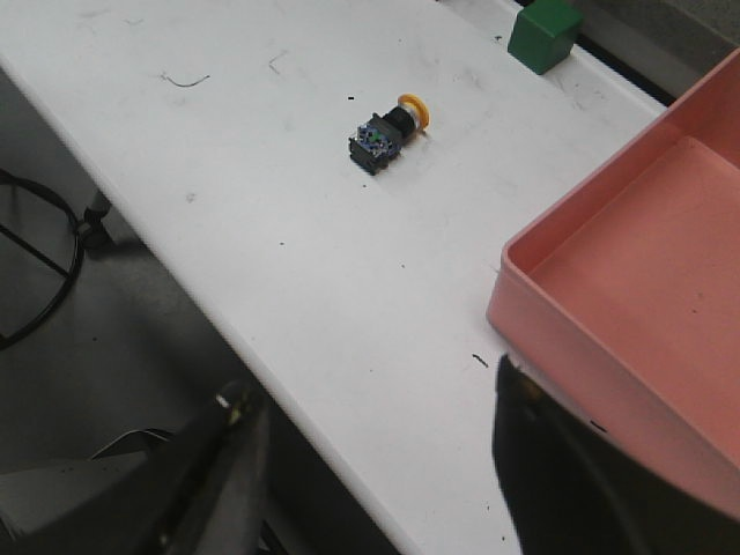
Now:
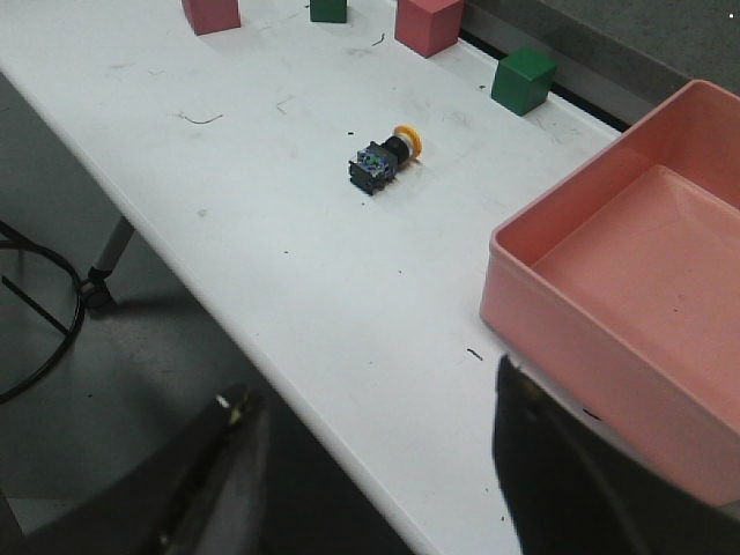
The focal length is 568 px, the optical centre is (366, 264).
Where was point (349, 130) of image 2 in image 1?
[350, 94]
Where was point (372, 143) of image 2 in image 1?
[375, 116]
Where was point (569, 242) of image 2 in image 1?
[586, 230]
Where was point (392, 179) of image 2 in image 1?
[396, 156]
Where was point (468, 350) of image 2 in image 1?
[474, 356]
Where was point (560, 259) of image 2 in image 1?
[575, 251]
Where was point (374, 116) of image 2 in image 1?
[376, 76]
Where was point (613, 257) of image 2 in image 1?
[633, 248]
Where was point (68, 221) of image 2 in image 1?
[60, 155]
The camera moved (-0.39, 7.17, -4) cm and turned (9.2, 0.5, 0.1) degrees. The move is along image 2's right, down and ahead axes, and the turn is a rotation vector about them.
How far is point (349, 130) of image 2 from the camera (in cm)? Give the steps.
In image 1: (350, 94)
Lens distortion: small
Corrected for the turn = (350, 94) rotated by (-9.2, -0.5, -0.1) degrees = (345, 190)
Disparity in y = 190 - 130 = 60 px
Pixels from centre = 190 - 264 = -74 px
Depth = (focal length * move down - pixels from centre * move ahead) / disparity = (568 * 7.17 - (-74) * (-4)) / 60 = (4072.56 - 296) / 60 = 3776.56 / 60 = 62.9 cm
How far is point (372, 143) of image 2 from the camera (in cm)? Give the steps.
In image 1: (375, 116)
Lens distortion: small
Corrected for the turn = (375, 116) rotated by (-9.2, -0.5, -0.1) degrees = (370, 210)
Disparity in y = 210 - 143 = 67 px
Pixels from centre = 210 - 264 = -54 px
Depth = (focal length * move down - pixels from centre * move ahead) / disparity = (568 * 7.17 - (-54) * (-4)) / 67 = (4072.56 - 216) / 67 = 3856.56 / 67 = 57.6 cm
